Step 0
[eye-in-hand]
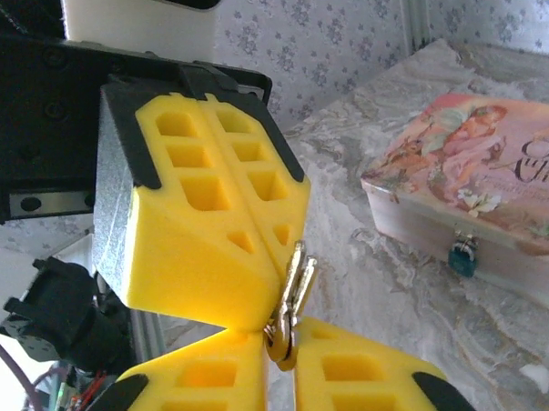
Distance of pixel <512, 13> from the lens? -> about 0.573 m
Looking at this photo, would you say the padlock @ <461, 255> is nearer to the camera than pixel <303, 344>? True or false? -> false
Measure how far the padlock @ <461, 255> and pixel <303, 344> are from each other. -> about 0.305 m
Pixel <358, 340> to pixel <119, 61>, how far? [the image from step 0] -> about 0.102 m
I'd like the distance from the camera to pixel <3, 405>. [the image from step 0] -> about 0.460 m
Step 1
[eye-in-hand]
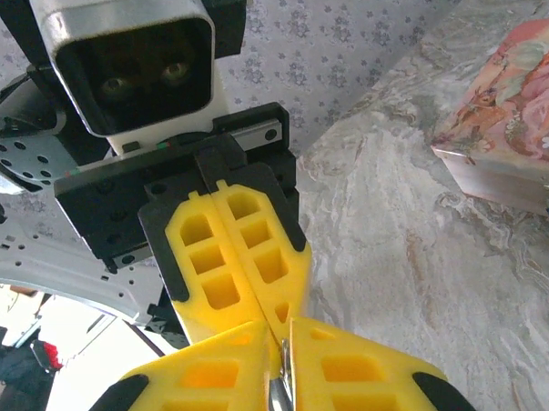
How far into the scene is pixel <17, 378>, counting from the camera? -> about 2.112 m
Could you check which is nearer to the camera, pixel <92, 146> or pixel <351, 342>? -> pixel <351, 342>
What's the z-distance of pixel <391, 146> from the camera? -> about 0.535 m
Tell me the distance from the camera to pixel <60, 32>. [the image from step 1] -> about 0.083 m
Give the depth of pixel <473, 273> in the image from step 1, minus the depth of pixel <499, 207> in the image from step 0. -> 0.054 m
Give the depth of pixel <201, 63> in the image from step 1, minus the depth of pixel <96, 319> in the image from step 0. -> -0.300 m
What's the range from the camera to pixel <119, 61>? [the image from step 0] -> about 0.106 m
